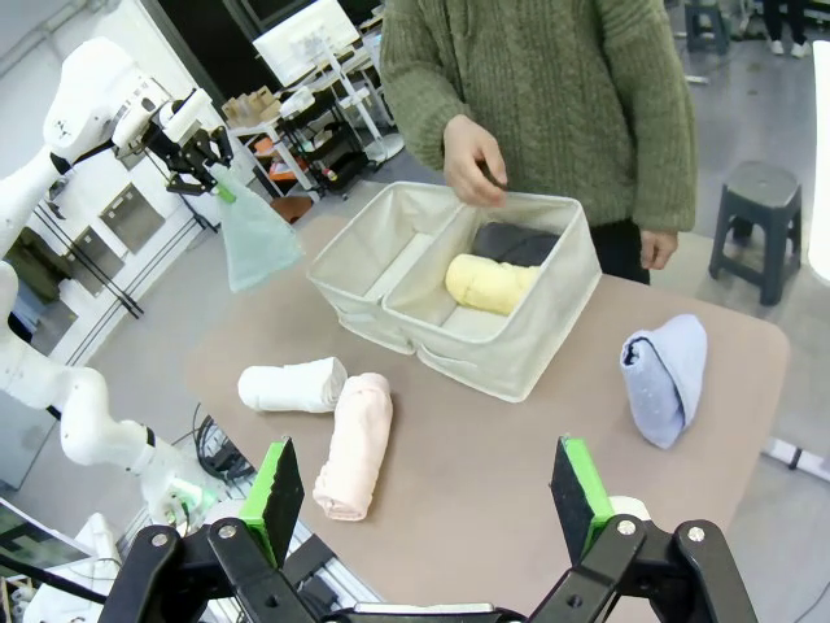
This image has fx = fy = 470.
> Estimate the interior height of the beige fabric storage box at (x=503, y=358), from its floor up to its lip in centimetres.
Approximately 13.9 centimeters
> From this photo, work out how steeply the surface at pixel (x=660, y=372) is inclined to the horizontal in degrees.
Approximately 77 degrees
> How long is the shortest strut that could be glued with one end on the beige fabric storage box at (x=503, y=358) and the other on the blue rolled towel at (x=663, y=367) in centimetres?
Approximately 14.7 centimeters
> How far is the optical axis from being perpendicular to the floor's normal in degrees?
Approximately 41 degrees
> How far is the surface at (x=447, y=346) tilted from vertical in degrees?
Approximately 1 degree
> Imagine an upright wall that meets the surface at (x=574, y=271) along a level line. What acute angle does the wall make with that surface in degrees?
Approximately 1 degree
